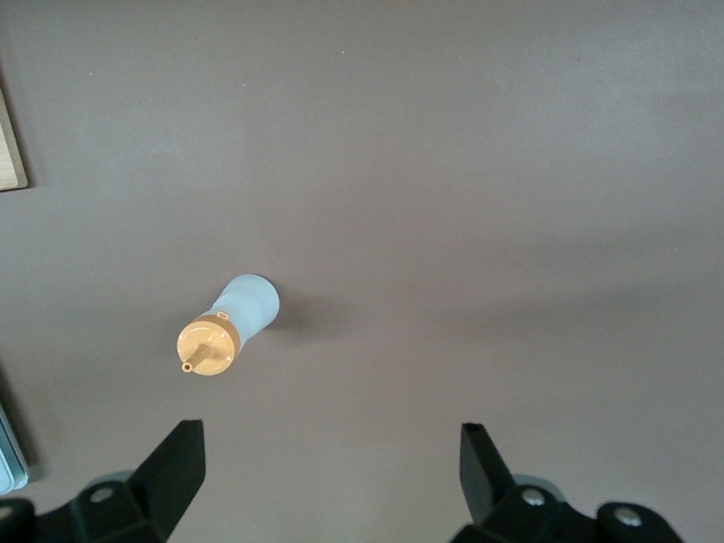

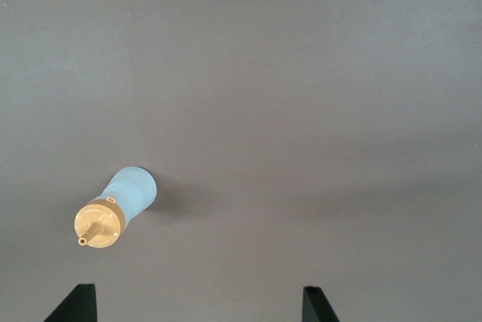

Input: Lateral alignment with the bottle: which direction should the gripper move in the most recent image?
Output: Left
